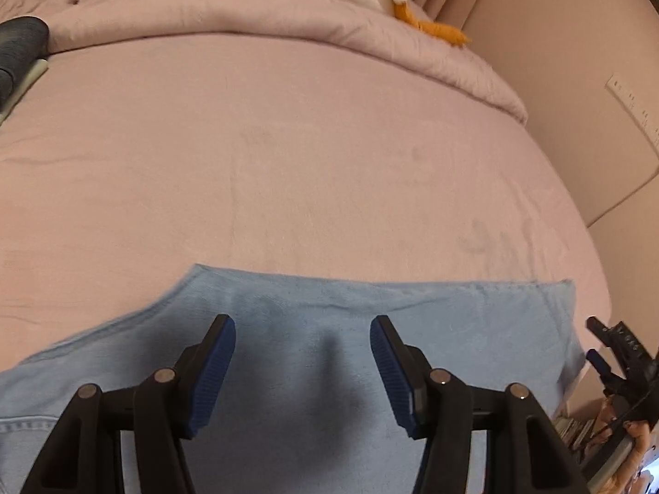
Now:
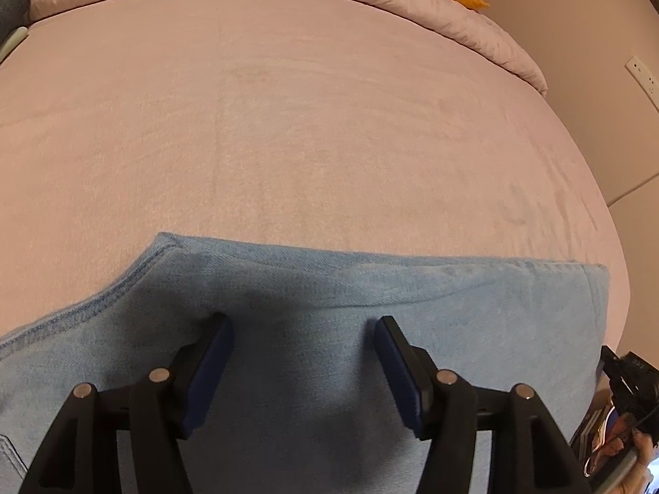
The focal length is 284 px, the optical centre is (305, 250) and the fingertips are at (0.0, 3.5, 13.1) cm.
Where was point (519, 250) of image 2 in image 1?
[476, 276]
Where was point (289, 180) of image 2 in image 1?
[287, 228]
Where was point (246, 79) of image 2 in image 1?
[252, 140]
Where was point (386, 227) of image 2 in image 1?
[358, 263]
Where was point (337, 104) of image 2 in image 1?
[325, 162]
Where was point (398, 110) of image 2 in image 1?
[375, 163]
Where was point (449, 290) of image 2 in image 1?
[404, 309]
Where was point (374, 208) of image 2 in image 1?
[351, 249]
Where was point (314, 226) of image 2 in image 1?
[305, 264]
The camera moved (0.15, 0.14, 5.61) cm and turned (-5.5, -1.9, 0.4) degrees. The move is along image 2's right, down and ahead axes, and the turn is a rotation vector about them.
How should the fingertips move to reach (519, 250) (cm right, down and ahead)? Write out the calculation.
Same point in image 1: (476, 276)
Lens distortion: too large to triangulate
Estimated depth ≈ 18.6 cm
Right of the camera ≈ 17.8 cm
Down from the camera ≈ 0.0 cm
From the fingertips = (right, down, depth) - fingertips = (17.8, 0.0, 18.6) - (0.0, 3.5, 13.1) = (17.8, -3.5, 5.5) cm
Between the fingers? no
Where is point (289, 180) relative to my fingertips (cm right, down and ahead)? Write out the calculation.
Same point in image 1: (287, 228)
Lens distortion: too large to triangulate
Estimated depth ≈ 14.8 cm
Right of the camera ≈ -0.9 cm
Down from the camera ≈ -3.8 cm
From the fingertips = (right, down, depth) - fingertips = (-0.9, -3.8, 14.8) - (0.0, 3.5, 13.1) = (-0.9, -7.3, 1.7) cm
Between the fingers? no
